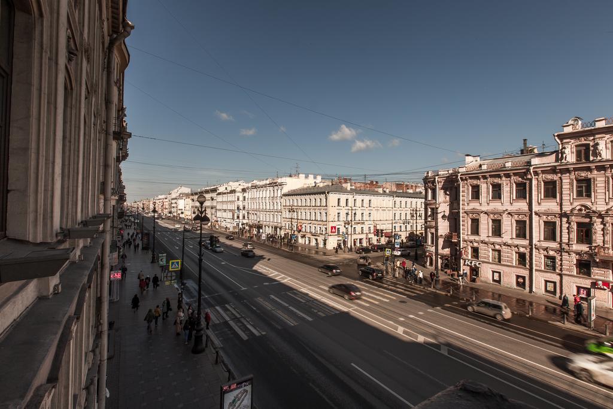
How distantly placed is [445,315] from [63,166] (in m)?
23.1

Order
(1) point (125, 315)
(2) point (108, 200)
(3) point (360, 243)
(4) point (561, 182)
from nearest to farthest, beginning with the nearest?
1. (2) point (108, 200)
2. (1) point (125, 315)
3. (4) point (561, 182)
4. (3) point (360, 243)

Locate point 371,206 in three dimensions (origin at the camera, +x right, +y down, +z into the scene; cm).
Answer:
(1277, 47, 5769)

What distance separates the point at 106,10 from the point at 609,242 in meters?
36.0

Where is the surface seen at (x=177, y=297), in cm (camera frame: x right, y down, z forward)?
(-1088, 783, 2475)

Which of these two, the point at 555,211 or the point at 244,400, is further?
the point at 555,211

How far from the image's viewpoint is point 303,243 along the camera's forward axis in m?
58.8

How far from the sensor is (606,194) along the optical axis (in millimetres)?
23031

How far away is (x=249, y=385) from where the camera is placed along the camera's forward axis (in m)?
8.95

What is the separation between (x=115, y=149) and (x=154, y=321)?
17.7 m

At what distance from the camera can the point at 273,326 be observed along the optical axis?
1861 cm

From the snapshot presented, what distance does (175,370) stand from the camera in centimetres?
1345

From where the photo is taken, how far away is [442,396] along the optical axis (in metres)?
2.98

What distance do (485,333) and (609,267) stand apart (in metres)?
13.9

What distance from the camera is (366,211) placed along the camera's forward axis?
187 ft

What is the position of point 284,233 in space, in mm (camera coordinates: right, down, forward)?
(-4936, 6450, 64500)

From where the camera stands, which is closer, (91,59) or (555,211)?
(91,59)

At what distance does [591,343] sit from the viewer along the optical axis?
1473 centimetres

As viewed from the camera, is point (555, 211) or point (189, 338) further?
point (555, 211)

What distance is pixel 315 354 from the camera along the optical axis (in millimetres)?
14883

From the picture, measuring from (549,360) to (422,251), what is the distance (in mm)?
38280

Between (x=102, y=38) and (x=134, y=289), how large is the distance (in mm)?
21504

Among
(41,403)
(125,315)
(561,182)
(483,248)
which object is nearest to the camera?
(41,403)
